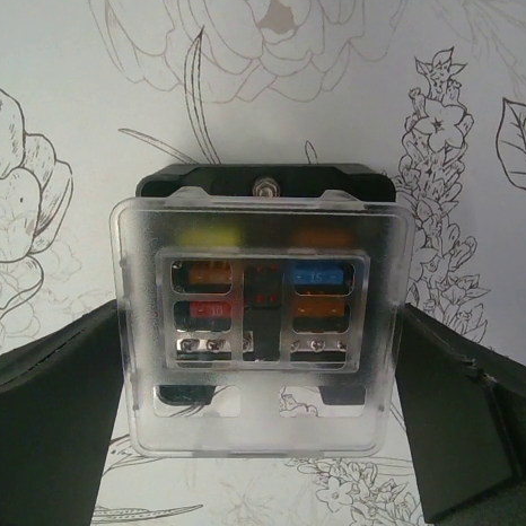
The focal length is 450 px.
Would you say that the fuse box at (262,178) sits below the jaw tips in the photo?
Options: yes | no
no
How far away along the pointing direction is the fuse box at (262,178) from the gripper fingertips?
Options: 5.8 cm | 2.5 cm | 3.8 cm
3.8 cm
